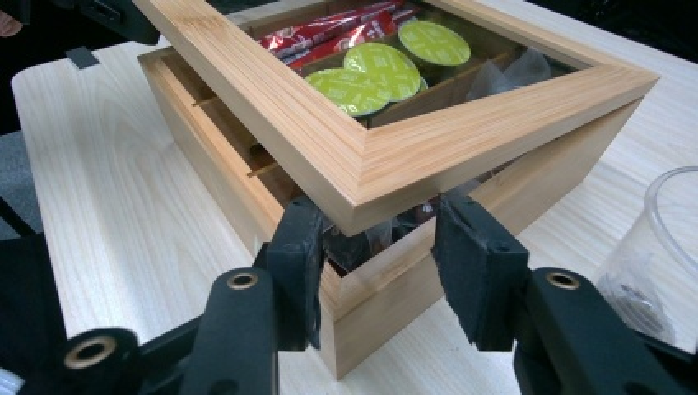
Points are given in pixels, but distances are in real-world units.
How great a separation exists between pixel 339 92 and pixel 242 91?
0.297 ft

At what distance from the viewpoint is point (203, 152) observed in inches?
7.57

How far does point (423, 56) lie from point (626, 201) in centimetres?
17.9

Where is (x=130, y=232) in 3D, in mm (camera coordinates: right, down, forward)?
(-143, 24, 234)

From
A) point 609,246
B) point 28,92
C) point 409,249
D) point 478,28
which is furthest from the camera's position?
point 28,92

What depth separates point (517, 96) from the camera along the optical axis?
0.529 ft

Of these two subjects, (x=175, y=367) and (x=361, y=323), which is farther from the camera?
(x=361, y=323)

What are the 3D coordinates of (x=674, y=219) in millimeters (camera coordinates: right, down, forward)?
(142, 10, 155)

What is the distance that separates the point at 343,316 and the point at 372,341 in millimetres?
56

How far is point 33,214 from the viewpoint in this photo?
106.2 cm

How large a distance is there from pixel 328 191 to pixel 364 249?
0.072 metres

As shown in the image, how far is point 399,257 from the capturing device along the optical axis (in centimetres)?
13.6

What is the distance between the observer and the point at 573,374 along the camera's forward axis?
0.163ft

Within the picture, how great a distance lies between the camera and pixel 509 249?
0.231 ft

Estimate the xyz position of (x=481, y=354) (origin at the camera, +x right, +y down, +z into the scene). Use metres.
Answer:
(0.069, 0.082, 0.185)

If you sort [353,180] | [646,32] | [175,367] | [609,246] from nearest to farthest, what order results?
[175,367], [353,180], [609,246], [646,32]

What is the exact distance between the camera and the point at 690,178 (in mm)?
144

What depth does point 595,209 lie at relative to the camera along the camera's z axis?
250 mm

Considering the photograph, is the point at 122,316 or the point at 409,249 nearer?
the point at 409,249

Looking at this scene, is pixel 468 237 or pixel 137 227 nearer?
pixel 468 237

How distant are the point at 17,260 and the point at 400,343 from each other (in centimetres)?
31.7

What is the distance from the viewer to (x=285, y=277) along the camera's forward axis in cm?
7.2

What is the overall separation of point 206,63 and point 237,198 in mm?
61
